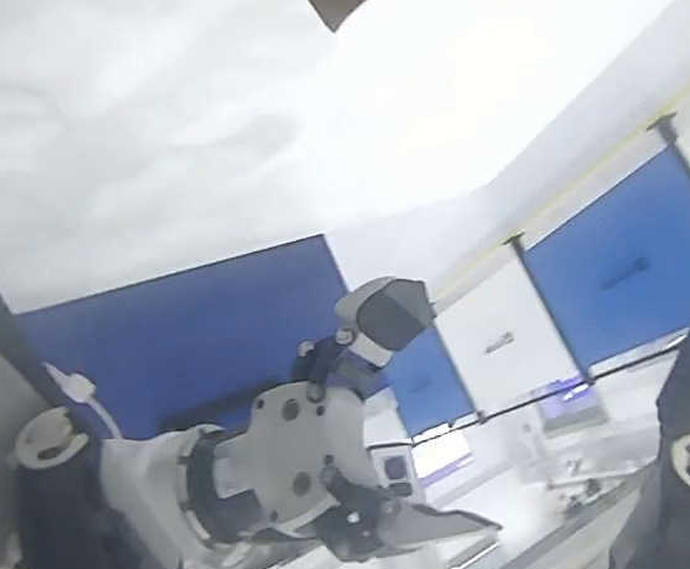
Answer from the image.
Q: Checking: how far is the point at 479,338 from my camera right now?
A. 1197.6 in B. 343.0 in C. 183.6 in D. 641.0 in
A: C
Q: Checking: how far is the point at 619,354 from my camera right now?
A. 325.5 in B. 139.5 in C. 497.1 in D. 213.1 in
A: B
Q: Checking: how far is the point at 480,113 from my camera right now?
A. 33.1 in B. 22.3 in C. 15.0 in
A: B
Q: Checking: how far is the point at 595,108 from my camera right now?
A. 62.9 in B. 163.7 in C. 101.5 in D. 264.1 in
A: C
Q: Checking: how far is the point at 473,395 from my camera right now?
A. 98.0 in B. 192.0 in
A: B
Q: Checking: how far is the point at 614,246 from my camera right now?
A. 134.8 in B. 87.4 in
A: A
